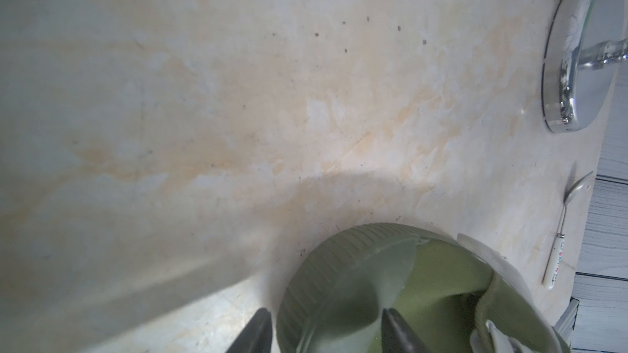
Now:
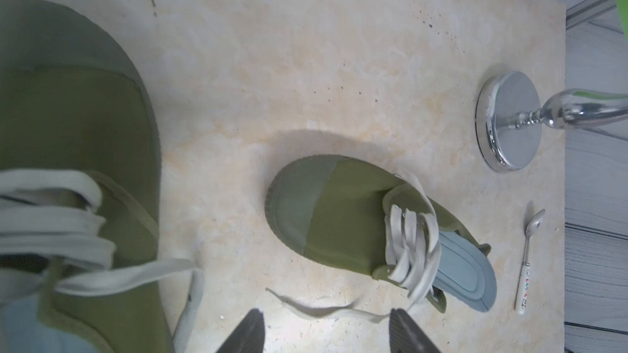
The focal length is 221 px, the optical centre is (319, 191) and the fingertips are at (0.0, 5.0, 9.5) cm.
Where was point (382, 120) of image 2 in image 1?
[432, 79]
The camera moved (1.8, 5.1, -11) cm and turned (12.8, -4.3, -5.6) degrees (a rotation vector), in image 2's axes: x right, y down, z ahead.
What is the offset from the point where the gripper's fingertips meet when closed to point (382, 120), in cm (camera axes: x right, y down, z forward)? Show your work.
Same point in image 1: (432, 79)
Lens distortion: small
Corrected for the turn = (432, 79) rotated by (-12.8, 4.3, 5.6) degrees = (452, 144)
Disparity in x = 452 - 382 = 70 px
Pixels from centre = 452 - 319 = 133 px
Depth = (focal length * move right - pixels from centre * move ahead) / disparity = (221 * 1.8 - 133 * (-11)) / 70 = (397.8 - (-1463)) / 70 = 1860.8 / 70 = 26.6 cm
Right of the camera ~ 7.5 cm
Down from the camera ~ -8.0 cm
Offset = (right, down, depth) - fingertips = (7.5, -8.0, 26.6) - (0.0, 5.0, 9.5) = (7.5, -13.0, 17.1) cm
Between the fingers? no
